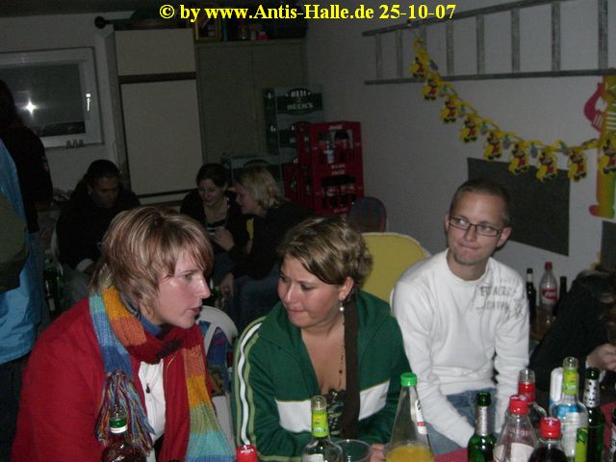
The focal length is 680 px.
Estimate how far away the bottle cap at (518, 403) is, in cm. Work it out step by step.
Edges: (508, 408), (529, 408)
Physical size ≈ 3.4 cm
Size in pixels = 529 - 508 = 21 px
Depth = focal length × physical size / size in pixels = 680 × 3.4 / 21 = 110.1 cm
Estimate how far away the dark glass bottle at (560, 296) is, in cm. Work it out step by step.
Edges: (563, 275), (555, 315)
Physical size ≈ 19.0 cm
Size in pixels = √((563 - 555)² + (315 - 275)²) = 41 px
Depth = focal length × physical size / size in pixels = 680 × 19.0 / 41 = 315.1 cm
